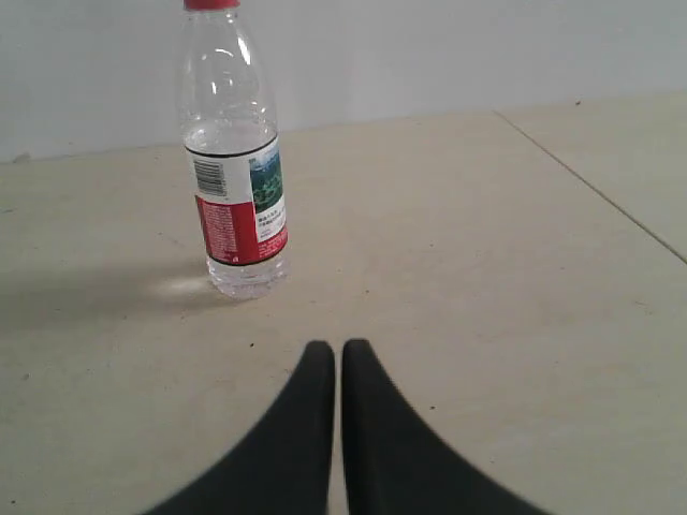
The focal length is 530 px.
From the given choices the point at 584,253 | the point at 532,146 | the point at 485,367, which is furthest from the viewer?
the point at 532,146

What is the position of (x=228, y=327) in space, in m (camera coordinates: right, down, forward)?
(-0.084, 0.068, 0.391)

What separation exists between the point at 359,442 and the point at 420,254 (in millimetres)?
383

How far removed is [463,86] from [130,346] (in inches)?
20.53

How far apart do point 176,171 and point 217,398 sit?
0.339 meters

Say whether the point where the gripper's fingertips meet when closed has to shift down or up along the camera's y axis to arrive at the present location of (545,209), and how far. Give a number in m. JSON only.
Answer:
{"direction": "up", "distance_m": 0.056}

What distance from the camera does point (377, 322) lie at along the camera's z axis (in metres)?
0.390

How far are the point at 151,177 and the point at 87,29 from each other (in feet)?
0.542

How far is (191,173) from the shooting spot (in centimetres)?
36.3

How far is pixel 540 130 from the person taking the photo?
66.6 cm

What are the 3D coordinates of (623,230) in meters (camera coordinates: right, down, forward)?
(0.252, -0.005, 0.478)

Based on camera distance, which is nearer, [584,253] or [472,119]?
[584,253]

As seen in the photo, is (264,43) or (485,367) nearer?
(485,367)

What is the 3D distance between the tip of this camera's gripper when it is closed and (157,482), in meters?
0.225

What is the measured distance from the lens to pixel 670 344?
1.187 ft

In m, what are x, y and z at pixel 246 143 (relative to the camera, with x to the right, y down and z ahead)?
(-0.062, -0.059, 0.342)

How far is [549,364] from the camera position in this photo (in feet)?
1.154

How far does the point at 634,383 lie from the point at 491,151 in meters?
0.343

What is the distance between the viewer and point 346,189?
1.829 feet

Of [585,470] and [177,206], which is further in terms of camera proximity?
[177,206]

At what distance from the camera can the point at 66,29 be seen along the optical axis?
559 mm

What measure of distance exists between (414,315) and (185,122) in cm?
21.1

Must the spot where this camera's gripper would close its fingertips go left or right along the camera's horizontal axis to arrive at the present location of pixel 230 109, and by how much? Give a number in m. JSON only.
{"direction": "left", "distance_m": 0.070}

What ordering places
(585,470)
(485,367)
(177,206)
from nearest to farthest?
(585,470)
(485,367)
(177,206)

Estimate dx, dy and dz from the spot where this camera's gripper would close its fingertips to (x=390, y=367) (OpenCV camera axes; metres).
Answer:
(0.033, 0.057, 0.234)

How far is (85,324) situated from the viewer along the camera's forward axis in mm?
400

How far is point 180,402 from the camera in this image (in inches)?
13.25
